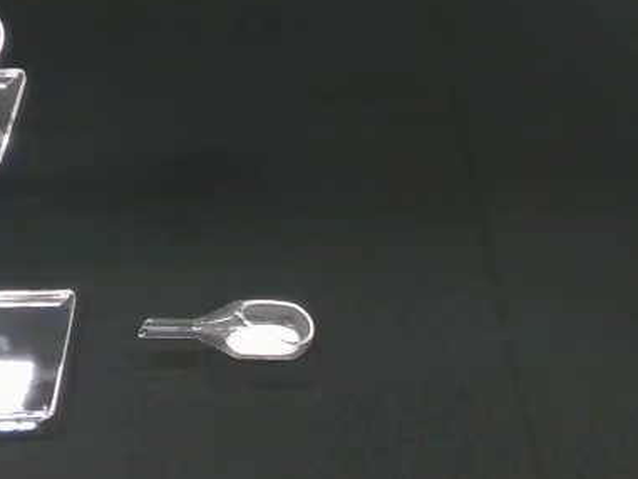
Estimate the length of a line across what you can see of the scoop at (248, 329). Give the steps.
True size ≈ 10.8 cm
Edges: (139, 329), (313, 329)
Size in pixels = 313 − 139 = 174 px
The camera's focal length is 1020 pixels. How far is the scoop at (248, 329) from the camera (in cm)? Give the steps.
Distance from the camera = focal length × true size / size in pixels = 1020 × 10.8 / 174 = 63.3 cm
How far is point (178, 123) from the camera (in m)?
0.789
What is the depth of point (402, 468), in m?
0.562
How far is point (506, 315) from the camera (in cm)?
64.7
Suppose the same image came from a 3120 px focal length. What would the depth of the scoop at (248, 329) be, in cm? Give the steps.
Distance from the camera = focal length × true size / size in pixels = 3120 × 10.8 / 174 = 193.7 cm
